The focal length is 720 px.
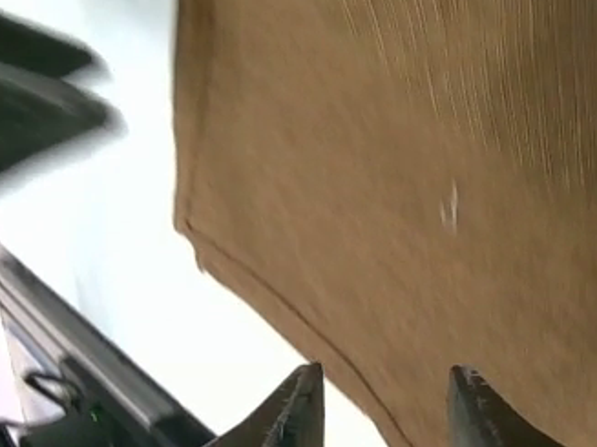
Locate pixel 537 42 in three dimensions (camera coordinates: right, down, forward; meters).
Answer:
(0.065, -0.049, 0.191)

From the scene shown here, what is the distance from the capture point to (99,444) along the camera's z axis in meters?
0.539

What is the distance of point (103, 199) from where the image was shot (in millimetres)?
481

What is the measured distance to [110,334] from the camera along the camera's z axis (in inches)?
21.06

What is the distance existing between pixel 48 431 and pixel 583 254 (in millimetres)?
459

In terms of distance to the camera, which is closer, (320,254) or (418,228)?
(418,228)

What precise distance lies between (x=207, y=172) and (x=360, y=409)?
137 millimetres

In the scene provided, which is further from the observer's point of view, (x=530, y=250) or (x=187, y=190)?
(x=187, y=190)

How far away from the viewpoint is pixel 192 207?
377 millimetres

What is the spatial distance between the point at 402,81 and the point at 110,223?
0.294m

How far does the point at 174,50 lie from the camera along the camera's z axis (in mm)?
342

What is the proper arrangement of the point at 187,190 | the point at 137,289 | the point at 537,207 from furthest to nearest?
the point at 137,289
the point at 187,190
the point at 537,207

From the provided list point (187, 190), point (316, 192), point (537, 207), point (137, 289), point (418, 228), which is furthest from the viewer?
point (137, 289)

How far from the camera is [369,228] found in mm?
264

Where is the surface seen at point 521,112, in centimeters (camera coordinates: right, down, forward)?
(6.3, -3.2, 20.0)

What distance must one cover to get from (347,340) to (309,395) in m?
0.171

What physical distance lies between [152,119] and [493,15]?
0.769ft

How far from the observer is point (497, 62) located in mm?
203

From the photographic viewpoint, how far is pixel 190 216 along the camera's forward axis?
1.249ft

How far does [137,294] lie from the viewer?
0.473 meters

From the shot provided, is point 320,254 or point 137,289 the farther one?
point 137,289

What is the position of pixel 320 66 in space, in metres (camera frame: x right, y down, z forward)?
(0.009, -0.058, 0.268)

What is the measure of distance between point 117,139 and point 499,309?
0.933ft
